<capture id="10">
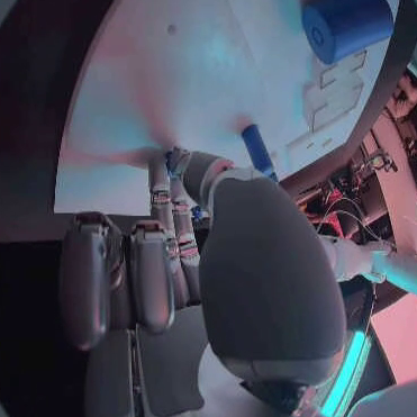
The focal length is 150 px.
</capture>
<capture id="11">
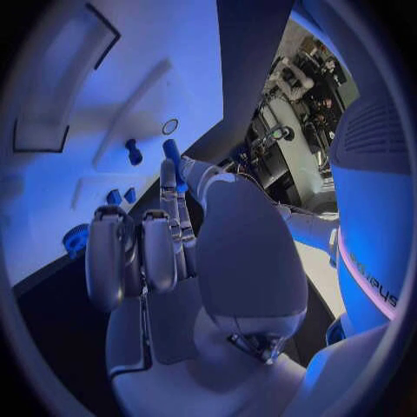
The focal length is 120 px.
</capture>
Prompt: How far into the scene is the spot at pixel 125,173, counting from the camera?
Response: roughly 140 mm

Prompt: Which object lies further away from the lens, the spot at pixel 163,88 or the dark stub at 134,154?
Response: the dark stub at 134,154

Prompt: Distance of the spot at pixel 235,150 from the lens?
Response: roughly 563 mm

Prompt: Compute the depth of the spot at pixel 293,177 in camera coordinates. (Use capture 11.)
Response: roughly 2238 mm

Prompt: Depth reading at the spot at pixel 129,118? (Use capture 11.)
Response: roughly 80 mm

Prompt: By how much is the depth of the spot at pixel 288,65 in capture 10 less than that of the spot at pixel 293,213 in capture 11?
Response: 314 mm

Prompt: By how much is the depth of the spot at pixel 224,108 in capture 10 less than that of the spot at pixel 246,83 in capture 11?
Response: 35 mm

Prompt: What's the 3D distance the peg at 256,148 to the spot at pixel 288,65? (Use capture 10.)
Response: roughly 62 mm

